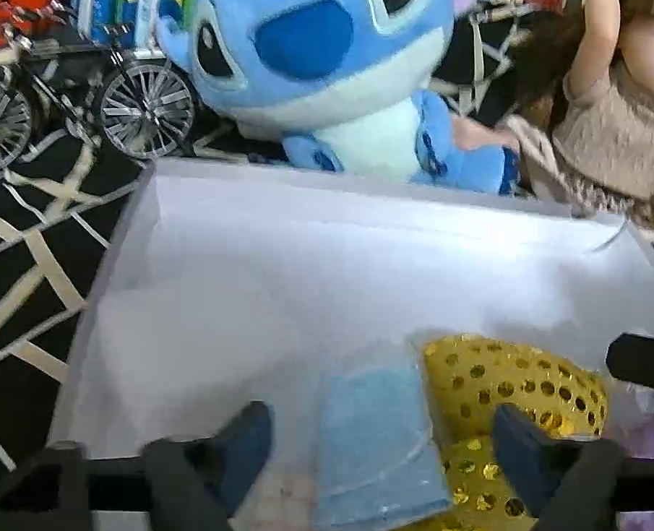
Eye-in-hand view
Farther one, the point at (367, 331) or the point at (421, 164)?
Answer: the point at (421, 164)
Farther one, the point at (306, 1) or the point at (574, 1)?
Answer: the point at (574, 1)
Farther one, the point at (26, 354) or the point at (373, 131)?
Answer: the point at (373, 131)
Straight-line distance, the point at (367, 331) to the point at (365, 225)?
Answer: 7.4 cm
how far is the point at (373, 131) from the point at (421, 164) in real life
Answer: 3.3 cm
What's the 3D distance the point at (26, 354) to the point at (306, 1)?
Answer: 19.6 cm
